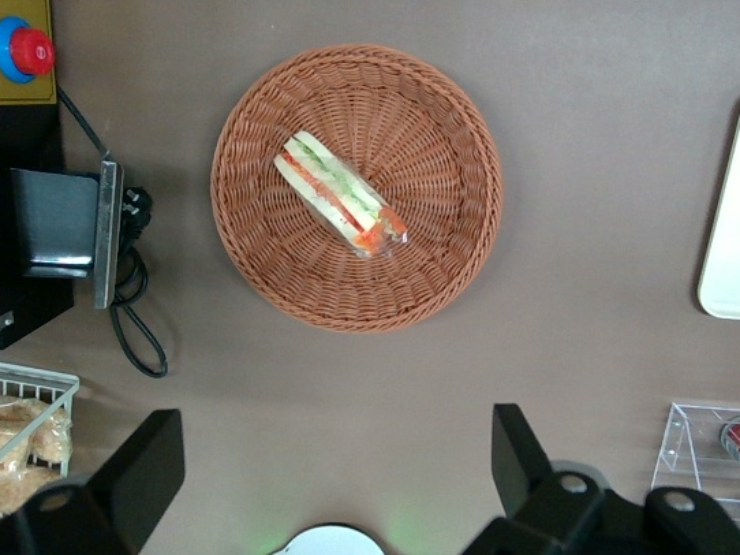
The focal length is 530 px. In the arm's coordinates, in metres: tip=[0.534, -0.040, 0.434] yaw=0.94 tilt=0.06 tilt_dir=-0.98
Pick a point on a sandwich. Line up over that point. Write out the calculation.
Sandwich: at (337, 193)
Going straight down, the gripper lands at: (405, 198)
Offset right in the picture ≈ -0.059 m
Offset up in the picture ≈ 0.019 m
Picture right, in the arm's axes = (cos(yaw), sin(yaw)) = (cos(0.94), sin(0.94)) = (0.590, 0.808)
Picture up, in the arm's axes = (-sin(yaw), cos(yaw)) = (-0.808, 0.590)
Move = offset right × picture right + offset up × picture up = -0.059 × (0.590, 0.808) + 0.019 × (-0.808, 0.590) = (-0.050, -0.036) m
New position = tip + move = (0.534, -0.040) + (-0.050, -0.036) = (0.484, -0.076) m
Length of the move = √((-0.050)² + (-0.036)²) = 0.062 m
Already lined up (within 0.02 m)? 0.062 ≥ 0.02, so no
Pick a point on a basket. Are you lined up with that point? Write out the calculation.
Basket: at (449, 116)
Going straight down, the gripper lands at: (405, 198)
Offset right in the picture ≈ 0.046 m
Offset up in the picture ≈ 0.086 m
Picture right, in the arm's axes = (cos(yaw), sin(yaw)) = (cos(0.94), sin(0.94)) = (0.590, 0.808)
Picture up, in the arm's axes = (-sin(yaw), cos(yaw)) = (-0.808, 0.590)
Move = offset right × picture right + offset up × picture up = 0.046 × (0.590, 0.808) + 0.086 × (-0.808, 0.590) = (-0.042, 0.088) m
New position = tip + move = (0.534, -0.040) + (-0.042, 0.088) = (0.492, 0.048) m
Length of the move = √((-0.042)² + 0.088²) = 0.098 m
Lined up (within 0.02 m)? 0.098 ≥ 0.02, so no
